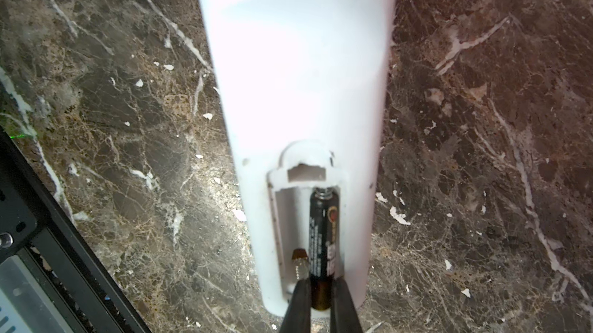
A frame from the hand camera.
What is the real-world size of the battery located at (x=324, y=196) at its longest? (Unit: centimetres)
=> 4.6 centimetres end to end.
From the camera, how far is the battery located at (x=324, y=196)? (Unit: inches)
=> Looks like 3.3 inches.
